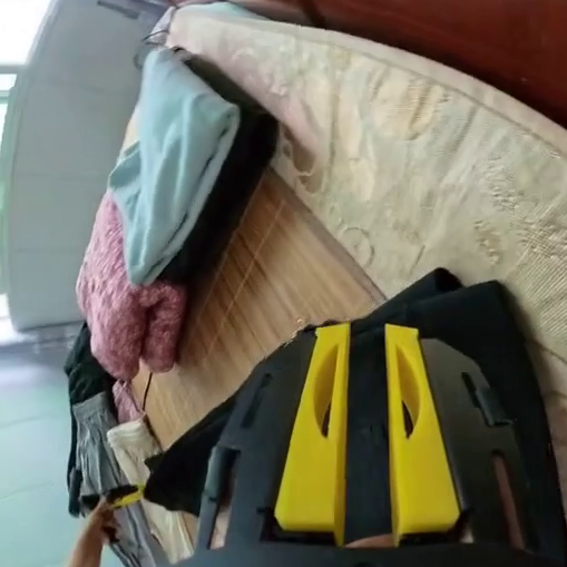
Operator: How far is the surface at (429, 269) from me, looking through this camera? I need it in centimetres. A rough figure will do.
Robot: 22
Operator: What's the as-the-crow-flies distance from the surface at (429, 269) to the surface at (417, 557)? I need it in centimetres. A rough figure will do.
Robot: 21
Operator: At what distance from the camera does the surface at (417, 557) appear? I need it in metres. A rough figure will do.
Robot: 0.04
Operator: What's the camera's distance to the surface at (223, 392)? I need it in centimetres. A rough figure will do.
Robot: 57
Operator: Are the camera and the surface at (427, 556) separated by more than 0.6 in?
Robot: yep
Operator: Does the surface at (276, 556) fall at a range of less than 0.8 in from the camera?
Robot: nope
